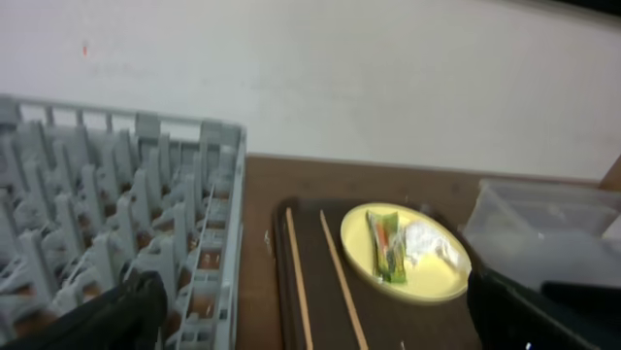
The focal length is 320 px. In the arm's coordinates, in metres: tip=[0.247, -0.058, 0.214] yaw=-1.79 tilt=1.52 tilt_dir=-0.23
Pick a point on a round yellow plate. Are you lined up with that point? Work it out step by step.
Round yellow plate: pixel (437, 283)
Going straight down, the gripper lands: below the picture
Gap right in the picture ≈ 0.211 m
Gap up in the picture ≈ 0.222 m
Picture right, in the arm's axes = (cos(yaw), sin(yaw)) = (cos(-1.79), sin(-1.79)) = (-0.217, -0.976)
Picture up, in the arm's axes = (-sin(yaw), cos(yaw)) = (0.976, -0.217)
Move = gap right × picture right + gap up × picture up = 0.211 × (-0.217, -0.976) + 0.222 × (0.976, -0.217) = (0.171, -0.254) m
New position = tip + move = (0.247, -0.058) + (0.171, -0.254) = (0.418, -0.312) m
Distance to move = √(0.171² + (-0.254)²) = 0.306 m
Lined up (within 0.02 m)? 0.306 ≥ 0.02, so no
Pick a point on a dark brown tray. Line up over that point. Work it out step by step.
Dark brown tray: pixel (428, 327)
Going straight down, the gripper lands: below the picture
Gap right in the picture ≈ 0.179 m
Gap up in the picture ≈ 0.158 m
Picture right, in the arm's axes = (cos(yaw), sin(yaw)) = (cos(-1.79), sin(-1.79)) = (-0.217, -0.976)
Picture up, in the arm's axes = (-sin(yaw), cos(yaw)) = (0.976, -0.217)
Move = gap right × picture right + gap up × picture up = 0.179 × (-0.217, -0.976) + 0.158 × (0.976, -0.217) = (0.115, -0.209) m
New position = tip + move = (0.247, -0.058) + (0.115, -0.209) = (0.362, -0.267) m
Distance to move = √(0.115² + (-0.209)²) = 0.239 m
Lined up before moving (within 0.02 m)? 0.239 ≥ 0.02, so no
